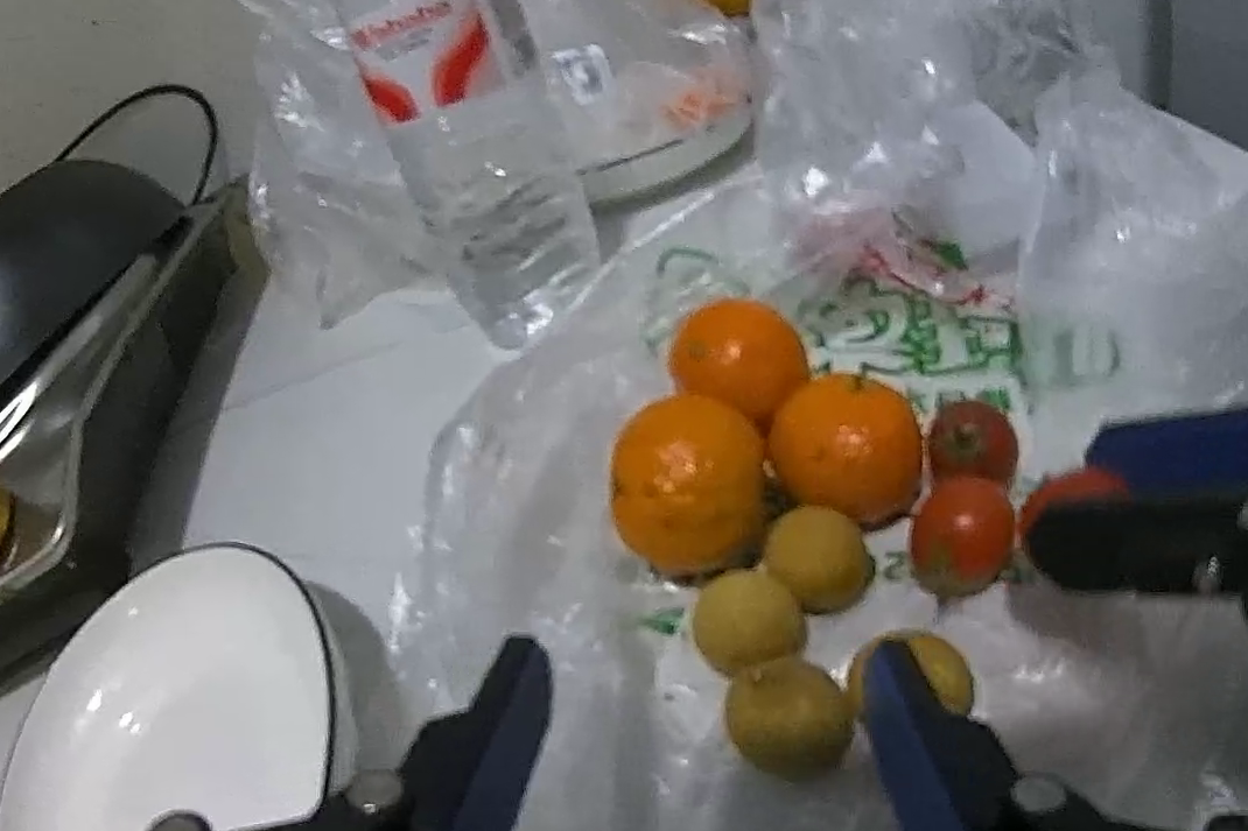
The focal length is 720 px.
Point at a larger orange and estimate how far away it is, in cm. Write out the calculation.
Location: (691, 458)
Edges: (683, 394), (692, 574)
Size in the image = √((692 − 683)² + (574 − 394)²) = 180 px
Physical size ≈ 4.5 cm
Depth = focal length × physical size / size in the image = 720 × 4.5 / 180 = 18.0 cm
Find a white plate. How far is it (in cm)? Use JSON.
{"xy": [197, 695], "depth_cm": 19.0}
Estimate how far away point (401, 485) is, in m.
0.252
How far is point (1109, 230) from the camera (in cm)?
23.4
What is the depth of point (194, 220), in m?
0.391
